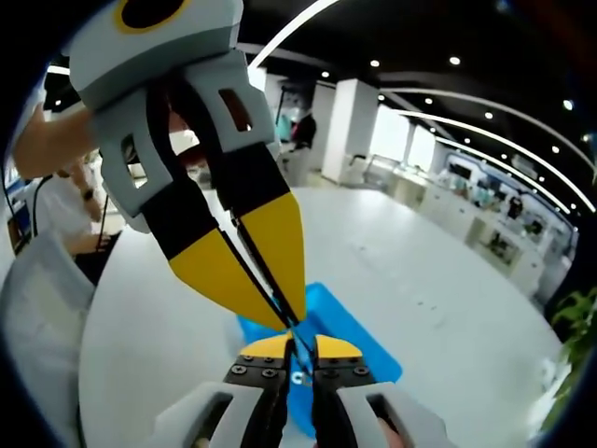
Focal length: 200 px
> which one closer to camera, the spot at 170,355 or the spot at 187,281?
the spot at 187,281
> Tell me how far into the scene the spot at 363,133 sits, measured from the camera. Round it.
approx. 3.17 m
> As seen in the photo, which lies farther from the camera: the spot at 161,168 or the spot at 150,249?
the spot at 150,249
> Give me the range from the camera to the spot at 194,385. Round it.
approx. 0.16 m
> What distance is the spot at 272,73 from the camera at? Round it.
approx. 2.66 m
> Any idea how far the spot at 161,168 is from the spot at 170,355? Round it.
approx. 0.25 m
